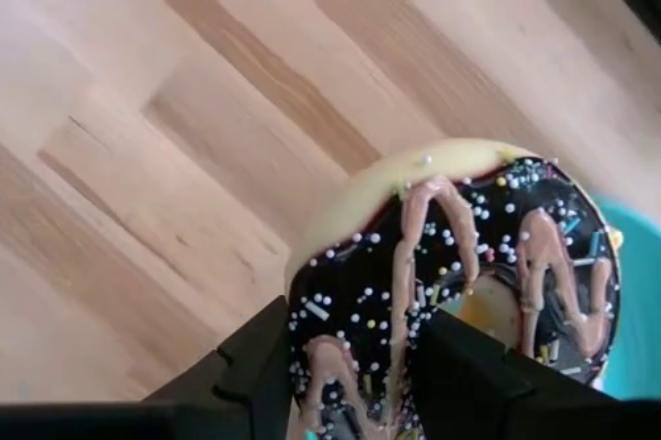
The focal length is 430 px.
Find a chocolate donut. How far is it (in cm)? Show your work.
Position in the image: (443, 297)
Endpoints: (291, 381), (598, 209)
Apparent size = √((598 − 291)² + (381 − 209)²) = 352 px
Physical size ≈ 7.4 cm
Distance from the camera = focal length × physical size / apparent size = 430 × 7.4 / 352 = 9.0 cm
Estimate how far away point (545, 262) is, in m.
0.087
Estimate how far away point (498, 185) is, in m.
0.085
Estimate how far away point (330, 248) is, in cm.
8.5
